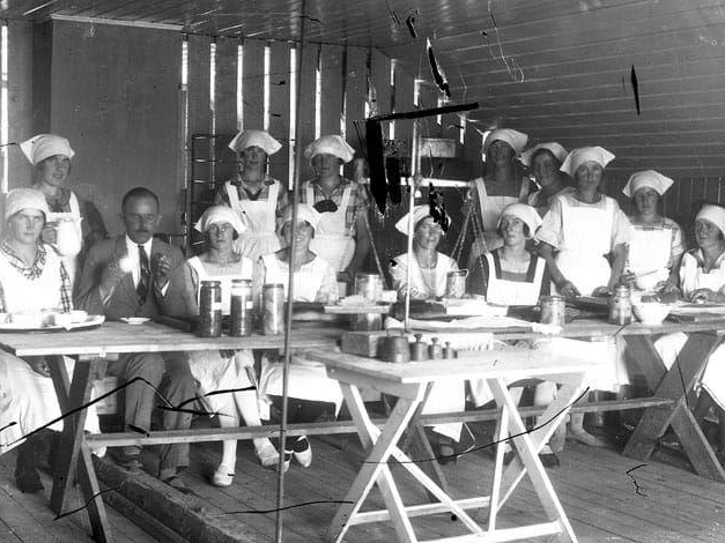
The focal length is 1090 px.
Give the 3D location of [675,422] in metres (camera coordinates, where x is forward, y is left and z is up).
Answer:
(5.45, -1.57, -0.75)

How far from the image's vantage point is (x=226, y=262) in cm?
547

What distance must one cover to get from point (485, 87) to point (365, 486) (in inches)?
171

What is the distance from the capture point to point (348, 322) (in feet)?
16.1

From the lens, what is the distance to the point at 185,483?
490 cm

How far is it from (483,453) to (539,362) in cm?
187

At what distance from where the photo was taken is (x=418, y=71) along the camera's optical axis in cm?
870

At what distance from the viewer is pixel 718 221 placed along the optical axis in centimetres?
633

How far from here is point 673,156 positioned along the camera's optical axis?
24.1 feet

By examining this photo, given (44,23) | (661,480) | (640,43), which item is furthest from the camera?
(44,23)

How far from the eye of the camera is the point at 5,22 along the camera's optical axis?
7.52 metres

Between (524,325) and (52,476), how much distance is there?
7.39 feet

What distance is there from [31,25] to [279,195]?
2.21m

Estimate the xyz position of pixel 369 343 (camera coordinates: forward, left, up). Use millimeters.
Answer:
(3978, -25, -264)

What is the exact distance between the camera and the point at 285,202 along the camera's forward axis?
7.02 metres

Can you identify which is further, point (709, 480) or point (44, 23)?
point (44, 23)

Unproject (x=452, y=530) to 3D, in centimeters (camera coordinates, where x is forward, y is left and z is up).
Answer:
(436, -36, -104)

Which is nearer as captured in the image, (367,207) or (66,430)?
(66,430)

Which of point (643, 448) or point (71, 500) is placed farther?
point (643, 448)

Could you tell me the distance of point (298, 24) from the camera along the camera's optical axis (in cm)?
768

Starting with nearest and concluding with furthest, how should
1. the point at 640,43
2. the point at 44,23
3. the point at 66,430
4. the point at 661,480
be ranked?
the point at 66,430
the point at 661,480
the point at 640,43
the point at 44,23

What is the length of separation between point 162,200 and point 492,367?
4.57 metres

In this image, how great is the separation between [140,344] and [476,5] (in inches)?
134
